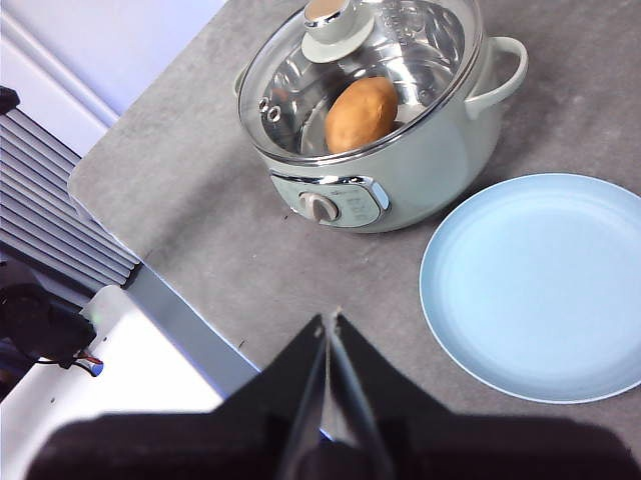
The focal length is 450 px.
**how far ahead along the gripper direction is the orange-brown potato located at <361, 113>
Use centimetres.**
Around 33.5 centimetres.

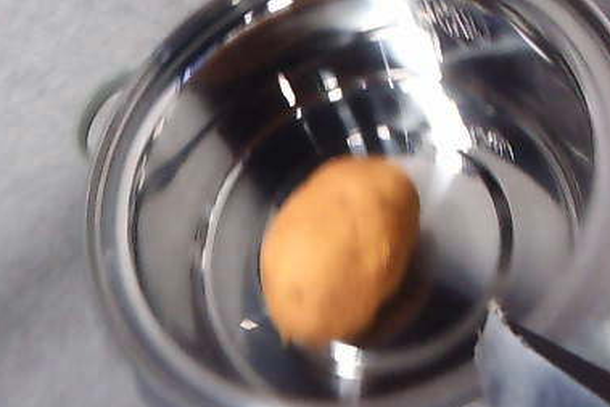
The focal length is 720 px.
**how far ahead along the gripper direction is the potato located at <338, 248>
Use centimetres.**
Around 17.1 centimetres.

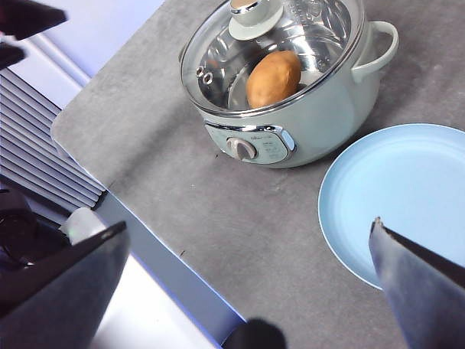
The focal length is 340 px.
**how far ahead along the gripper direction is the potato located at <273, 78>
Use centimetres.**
Around 33.6 centimetres.

